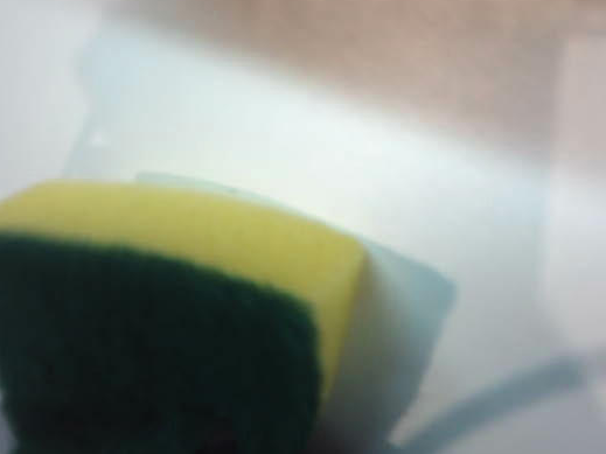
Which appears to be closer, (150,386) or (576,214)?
(576,214)

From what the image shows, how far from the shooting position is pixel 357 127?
0.282 feet

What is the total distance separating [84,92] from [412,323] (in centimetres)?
9.2

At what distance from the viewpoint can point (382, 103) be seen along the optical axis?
0.271 feet

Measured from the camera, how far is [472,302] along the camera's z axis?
81mm

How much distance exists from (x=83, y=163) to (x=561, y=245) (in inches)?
4.27

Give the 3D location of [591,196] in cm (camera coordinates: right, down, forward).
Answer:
(3.8, -0.4, 6.9)

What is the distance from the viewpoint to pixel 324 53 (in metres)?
0.087

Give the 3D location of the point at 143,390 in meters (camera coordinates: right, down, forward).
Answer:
(-0.030, 0.031, 0.103)

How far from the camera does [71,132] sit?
0.132m

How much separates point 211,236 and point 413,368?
0.044 m

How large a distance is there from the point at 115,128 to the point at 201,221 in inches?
1.40

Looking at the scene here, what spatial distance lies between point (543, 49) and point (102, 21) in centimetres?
9.2

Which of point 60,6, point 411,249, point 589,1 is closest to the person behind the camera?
point 589,1

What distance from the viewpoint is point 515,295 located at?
0.254 feet

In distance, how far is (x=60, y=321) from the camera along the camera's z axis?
0.339ft

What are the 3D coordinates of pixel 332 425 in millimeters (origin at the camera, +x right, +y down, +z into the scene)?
(6, 38, 103)

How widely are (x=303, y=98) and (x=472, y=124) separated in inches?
1.17

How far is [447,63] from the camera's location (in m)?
0.076

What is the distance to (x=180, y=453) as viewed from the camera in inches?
3.94

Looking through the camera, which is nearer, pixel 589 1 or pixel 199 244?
pixel 589 1

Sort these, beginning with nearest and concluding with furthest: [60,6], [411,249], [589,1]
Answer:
1. [589,1]
2. [411,249]
3. [60,6]
